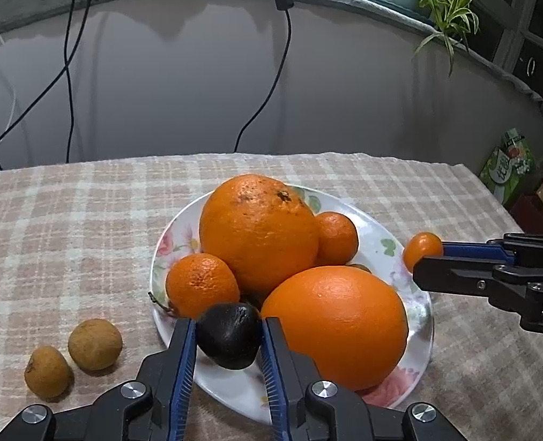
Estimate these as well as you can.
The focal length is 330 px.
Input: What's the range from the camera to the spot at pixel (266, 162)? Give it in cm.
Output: 33.8
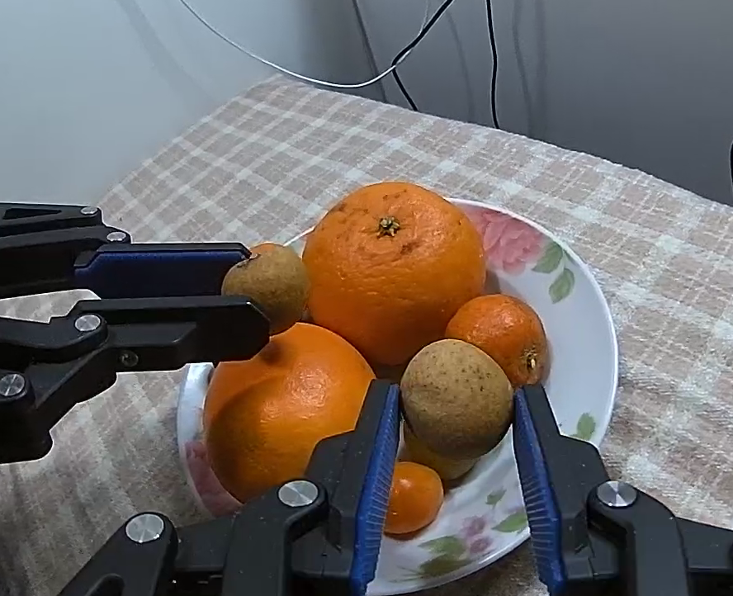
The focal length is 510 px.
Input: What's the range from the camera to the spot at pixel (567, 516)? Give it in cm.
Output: 7.3
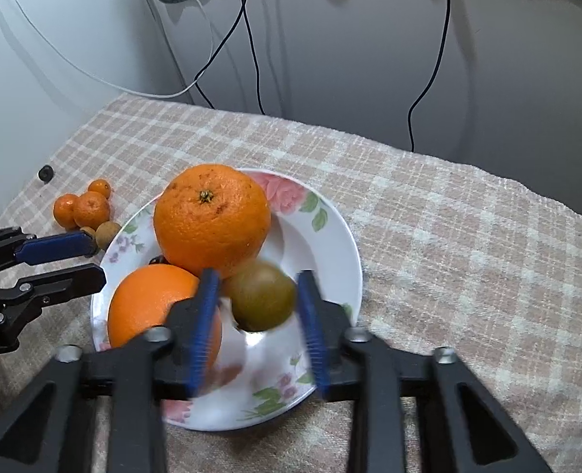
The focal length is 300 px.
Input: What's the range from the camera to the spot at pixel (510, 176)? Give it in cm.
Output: 34.9
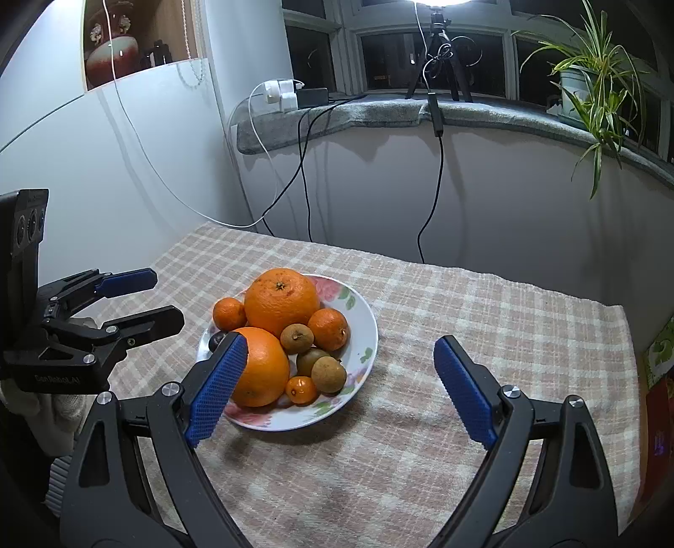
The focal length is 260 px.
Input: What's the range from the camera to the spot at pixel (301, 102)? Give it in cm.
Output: 44.1
